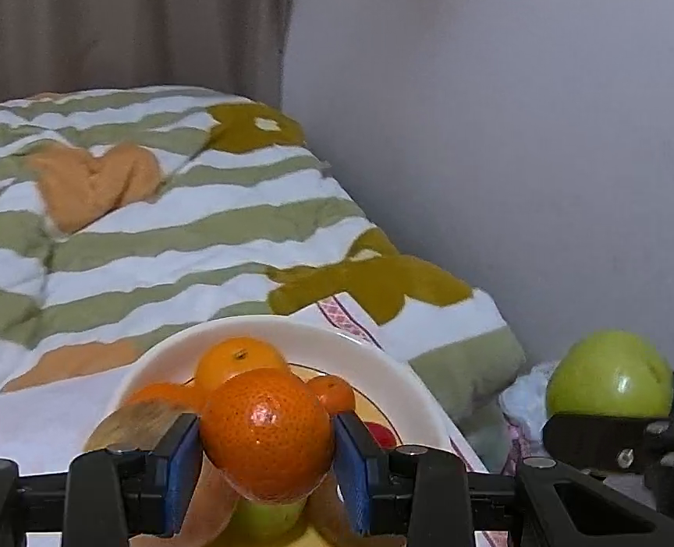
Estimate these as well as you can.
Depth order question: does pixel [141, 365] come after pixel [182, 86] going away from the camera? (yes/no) no
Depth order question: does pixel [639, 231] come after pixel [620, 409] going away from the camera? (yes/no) yes
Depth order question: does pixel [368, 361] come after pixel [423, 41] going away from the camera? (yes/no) no
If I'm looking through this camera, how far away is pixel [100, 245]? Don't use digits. seven hundred sixty-nine millimetres
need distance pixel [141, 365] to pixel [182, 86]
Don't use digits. one thousand one hundred nine millimetres
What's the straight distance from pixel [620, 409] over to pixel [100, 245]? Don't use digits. seven hundred thirty-five millimetres
